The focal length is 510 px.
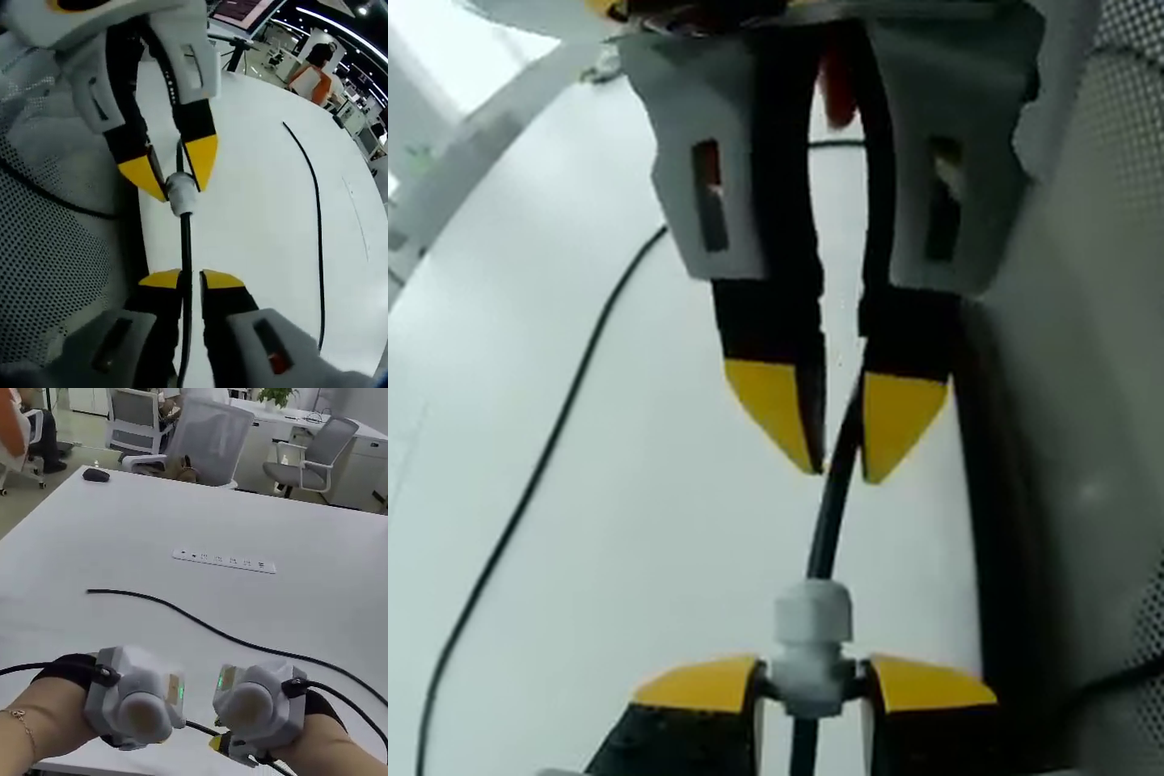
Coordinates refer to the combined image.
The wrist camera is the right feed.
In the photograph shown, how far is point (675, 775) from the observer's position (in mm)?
59

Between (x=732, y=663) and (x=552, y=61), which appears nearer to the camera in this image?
(x=732, y=663)

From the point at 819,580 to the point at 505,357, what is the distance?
0.463 m

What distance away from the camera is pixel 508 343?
487mm

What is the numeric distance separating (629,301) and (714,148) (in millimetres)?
320

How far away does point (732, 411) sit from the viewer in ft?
0.943

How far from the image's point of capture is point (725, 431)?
0.281 metres

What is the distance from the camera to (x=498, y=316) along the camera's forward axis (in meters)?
0.545

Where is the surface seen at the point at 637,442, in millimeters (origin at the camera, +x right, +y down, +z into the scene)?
(-87, 33, 309)

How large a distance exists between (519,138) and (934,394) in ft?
5.921

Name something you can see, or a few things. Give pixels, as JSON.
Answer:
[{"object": "white cable gland", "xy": [809, 644]}]

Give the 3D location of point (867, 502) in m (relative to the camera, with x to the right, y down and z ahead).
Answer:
(0.040, 0.051, 0.221)

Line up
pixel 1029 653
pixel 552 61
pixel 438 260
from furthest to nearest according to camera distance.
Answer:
1. pixel 552 61
2. pixel 438 260
3. pixel 1029 653

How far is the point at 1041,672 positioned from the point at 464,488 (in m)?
0.436

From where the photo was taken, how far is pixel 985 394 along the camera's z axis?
0.229 m

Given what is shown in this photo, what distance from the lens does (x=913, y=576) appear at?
0.193 meters

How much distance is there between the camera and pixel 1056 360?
218 mm

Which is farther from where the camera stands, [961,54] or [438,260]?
[438,260]
